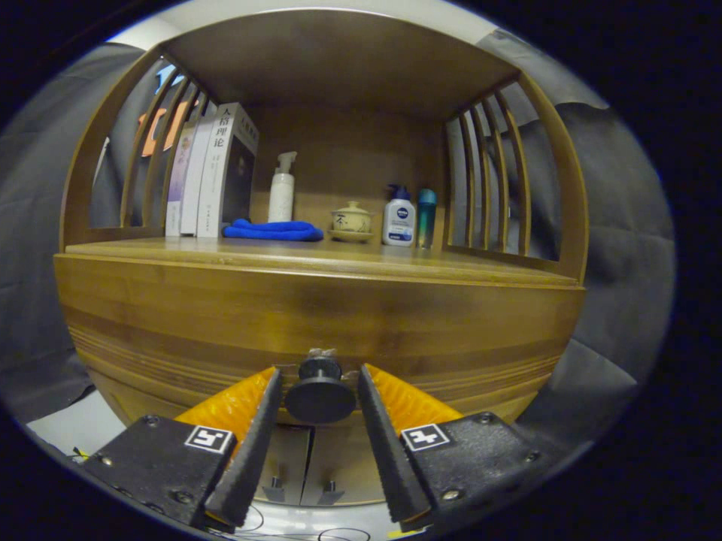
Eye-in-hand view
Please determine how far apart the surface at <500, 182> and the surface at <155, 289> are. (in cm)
It's about 43.9 centimetres.
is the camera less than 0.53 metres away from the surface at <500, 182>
yes
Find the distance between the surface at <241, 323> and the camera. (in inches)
The camera is 5.0 inches from the surface at <241, 323>.
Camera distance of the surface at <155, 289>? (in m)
Its depth is about 0.112 metres.
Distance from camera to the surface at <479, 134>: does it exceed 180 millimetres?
yes
